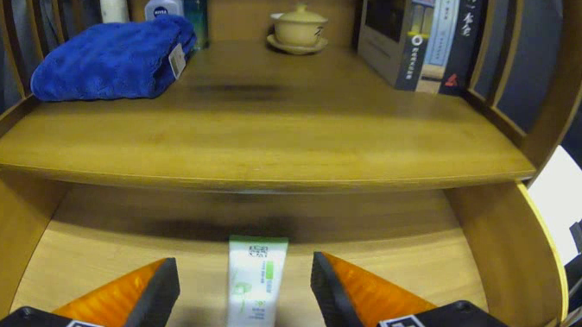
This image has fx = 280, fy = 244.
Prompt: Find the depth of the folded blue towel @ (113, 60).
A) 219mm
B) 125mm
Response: A

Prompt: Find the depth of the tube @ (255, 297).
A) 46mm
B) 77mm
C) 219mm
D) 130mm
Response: C

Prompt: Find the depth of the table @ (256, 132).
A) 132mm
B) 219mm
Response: B

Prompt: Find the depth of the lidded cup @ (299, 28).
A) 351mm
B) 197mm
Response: A

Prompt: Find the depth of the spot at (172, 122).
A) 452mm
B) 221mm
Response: B

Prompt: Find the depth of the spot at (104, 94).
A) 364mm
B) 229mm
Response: B

